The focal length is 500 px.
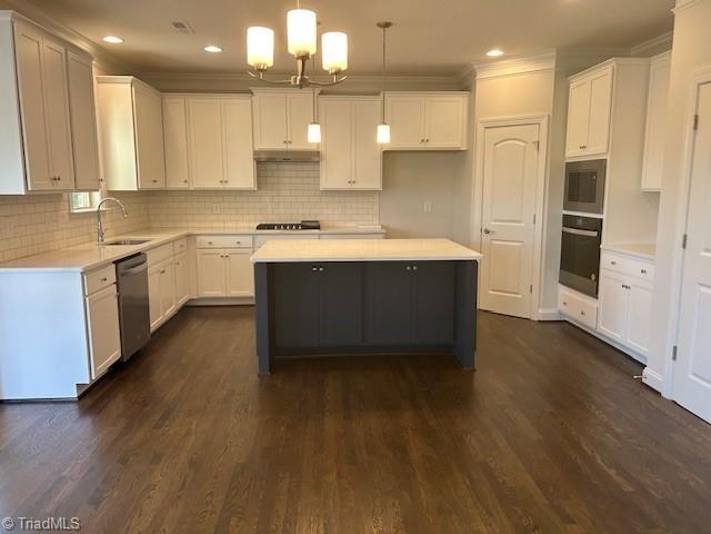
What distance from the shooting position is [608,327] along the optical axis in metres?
4.36

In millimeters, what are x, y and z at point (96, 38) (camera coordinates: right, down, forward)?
(-2368, -2084, 4586)

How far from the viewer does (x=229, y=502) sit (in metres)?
2.27

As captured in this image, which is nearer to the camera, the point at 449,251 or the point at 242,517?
the point at 242,517

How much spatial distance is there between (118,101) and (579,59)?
4.56 m

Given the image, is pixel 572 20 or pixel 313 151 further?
pixel 313 151

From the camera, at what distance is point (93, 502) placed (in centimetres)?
228

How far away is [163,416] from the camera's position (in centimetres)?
314

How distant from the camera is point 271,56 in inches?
103

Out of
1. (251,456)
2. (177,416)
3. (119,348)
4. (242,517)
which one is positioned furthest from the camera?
(119,348)

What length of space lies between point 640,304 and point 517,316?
164 centimetres

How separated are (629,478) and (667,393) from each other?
1196mm

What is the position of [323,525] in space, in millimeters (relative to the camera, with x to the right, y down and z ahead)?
(-133, 1088, 2117)

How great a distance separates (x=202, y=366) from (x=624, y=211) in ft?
12.6

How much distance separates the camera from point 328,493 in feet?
7.68

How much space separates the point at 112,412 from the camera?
321cm

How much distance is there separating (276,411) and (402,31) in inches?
132

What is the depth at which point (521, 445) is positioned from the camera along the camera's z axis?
2.78 metres

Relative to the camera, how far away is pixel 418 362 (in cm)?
410

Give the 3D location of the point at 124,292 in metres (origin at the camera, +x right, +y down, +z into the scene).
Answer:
(-1.79, 0.19, 3.91)

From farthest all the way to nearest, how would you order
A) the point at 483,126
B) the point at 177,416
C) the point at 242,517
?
the point at 483,126 → the point at 177,416 → the point at 242,517

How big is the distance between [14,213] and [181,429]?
2.07 metres
